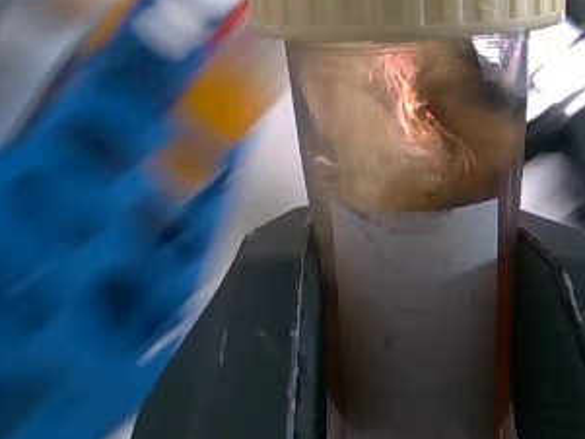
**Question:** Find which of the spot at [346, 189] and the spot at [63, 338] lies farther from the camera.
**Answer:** The spot at [63, 338]

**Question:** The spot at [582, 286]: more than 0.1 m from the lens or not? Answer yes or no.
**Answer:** No

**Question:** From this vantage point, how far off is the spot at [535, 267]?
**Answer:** 0.080 m

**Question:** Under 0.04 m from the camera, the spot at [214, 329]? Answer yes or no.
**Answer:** No

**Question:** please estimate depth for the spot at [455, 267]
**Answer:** 0.079 m

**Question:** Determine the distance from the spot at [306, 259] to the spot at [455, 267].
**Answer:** 0.016 m

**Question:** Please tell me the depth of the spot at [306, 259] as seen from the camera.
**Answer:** 0.083 m

